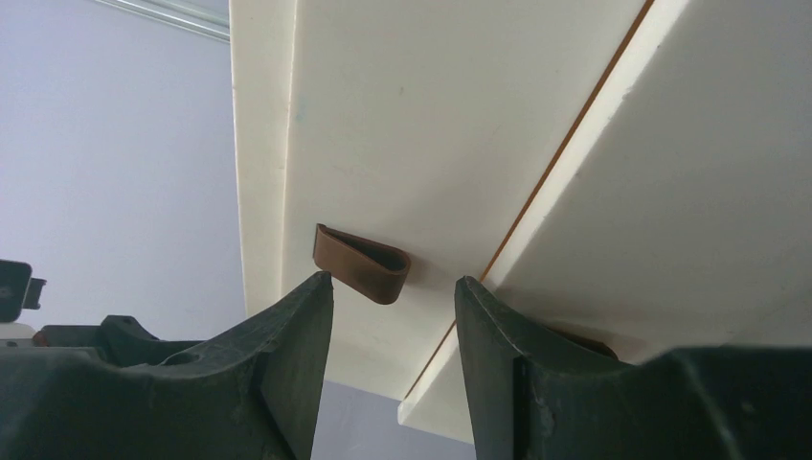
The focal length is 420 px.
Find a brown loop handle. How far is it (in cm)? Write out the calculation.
Pixel: (364, 264)
Edges: (313, 251), (404, 281)
Apparent size = sqrt((404 - 313)**2 + (281 - 251)**2) = 96 px
True size ~ 3.6 cm
Depth = focal length * true size / apparent size = 420 * 3.6 / 96 = 15.8 cm
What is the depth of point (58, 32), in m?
0.57
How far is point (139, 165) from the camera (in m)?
0.55
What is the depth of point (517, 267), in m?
0.13
